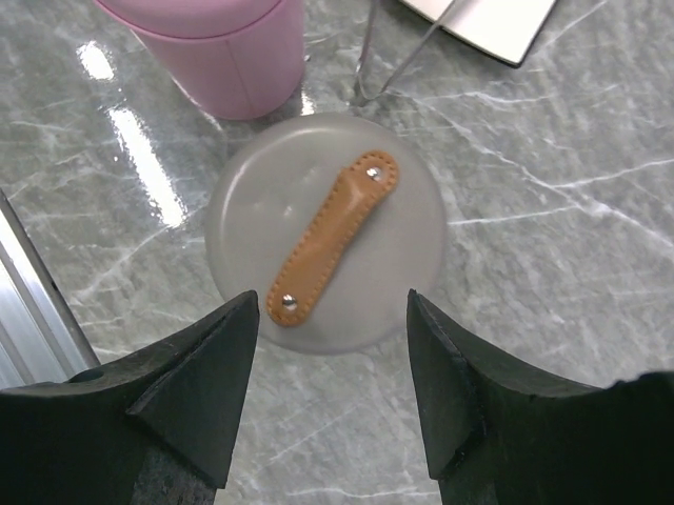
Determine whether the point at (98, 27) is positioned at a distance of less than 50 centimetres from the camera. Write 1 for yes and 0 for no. 1
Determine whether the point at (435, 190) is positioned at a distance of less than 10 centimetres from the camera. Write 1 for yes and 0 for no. 0
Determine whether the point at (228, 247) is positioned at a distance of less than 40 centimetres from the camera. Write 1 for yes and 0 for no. 1
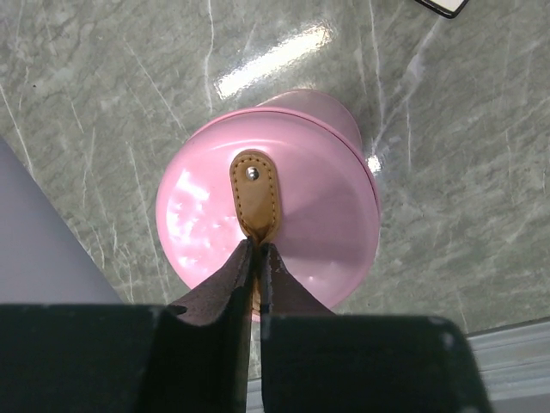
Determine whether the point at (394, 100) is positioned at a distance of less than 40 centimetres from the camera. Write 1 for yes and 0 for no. 1
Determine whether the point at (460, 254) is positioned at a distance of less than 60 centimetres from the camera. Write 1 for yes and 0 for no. 1
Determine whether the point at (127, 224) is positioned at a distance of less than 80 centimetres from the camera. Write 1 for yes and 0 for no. 1
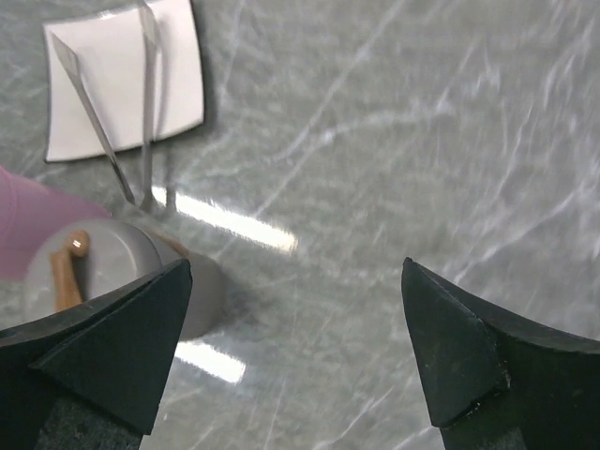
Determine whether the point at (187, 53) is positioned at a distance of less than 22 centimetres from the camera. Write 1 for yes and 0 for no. 0
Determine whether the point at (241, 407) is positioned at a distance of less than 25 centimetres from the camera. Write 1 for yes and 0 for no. 0
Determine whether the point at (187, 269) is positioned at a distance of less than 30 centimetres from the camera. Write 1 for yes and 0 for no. 1
